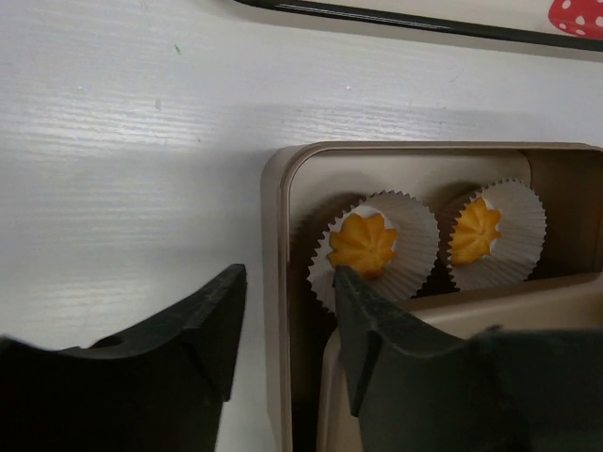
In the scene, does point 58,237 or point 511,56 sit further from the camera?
point 511,56

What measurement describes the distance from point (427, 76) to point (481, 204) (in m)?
0.09

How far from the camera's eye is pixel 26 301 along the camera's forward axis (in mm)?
186

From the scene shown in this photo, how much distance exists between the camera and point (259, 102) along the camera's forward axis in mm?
197

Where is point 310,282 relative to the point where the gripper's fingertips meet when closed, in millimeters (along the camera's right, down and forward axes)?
(10, 14, 70)

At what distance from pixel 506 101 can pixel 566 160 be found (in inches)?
2.07

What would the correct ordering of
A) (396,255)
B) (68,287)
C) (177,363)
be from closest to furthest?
1. (177,363)
2. (68,287)
3. (396,255)

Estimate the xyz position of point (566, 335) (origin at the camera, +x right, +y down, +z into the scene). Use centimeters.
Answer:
(2.4, 1.0, 3.4)

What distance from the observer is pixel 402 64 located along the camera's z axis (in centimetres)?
21.3

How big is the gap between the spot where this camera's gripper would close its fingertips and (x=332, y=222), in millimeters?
72

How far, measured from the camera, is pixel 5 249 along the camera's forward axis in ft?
0.59

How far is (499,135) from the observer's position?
23.8cm

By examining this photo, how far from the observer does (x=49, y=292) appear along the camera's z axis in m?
0.19

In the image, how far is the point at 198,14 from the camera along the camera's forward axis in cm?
18.2

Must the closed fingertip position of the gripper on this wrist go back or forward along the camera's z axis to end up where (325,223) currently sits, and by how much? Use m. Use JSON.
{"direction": "forward", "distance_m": 0.068}

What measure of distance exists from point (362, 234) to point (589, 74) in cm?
19.5

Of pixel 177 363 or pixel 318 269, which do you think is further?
pixel 318 269

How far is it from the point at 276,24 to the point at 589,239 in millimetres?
222

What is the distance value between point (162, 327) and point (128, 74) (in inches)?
5.80

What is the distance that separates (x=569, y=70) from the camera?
0.792 feet

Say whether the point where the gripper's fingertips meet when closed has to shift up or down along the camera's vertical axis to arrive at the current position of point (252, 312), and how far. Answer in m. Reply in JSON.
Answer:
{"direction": "down", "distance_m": 0.032}

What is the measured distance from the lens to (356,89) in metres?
0.21

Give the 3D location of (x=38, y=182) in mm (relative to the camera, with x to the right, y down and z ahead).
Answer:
(-130, -24, 178)

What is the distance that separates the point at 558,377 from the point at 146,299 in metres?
0.20

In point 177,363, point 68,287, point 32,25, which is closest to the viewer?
point 177,363

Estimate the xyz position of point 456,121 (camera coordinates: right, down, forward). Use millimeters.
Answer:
(95, -68, 228)

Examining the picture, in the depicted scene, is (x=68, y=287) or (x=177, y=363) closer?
(x=177, y=363)
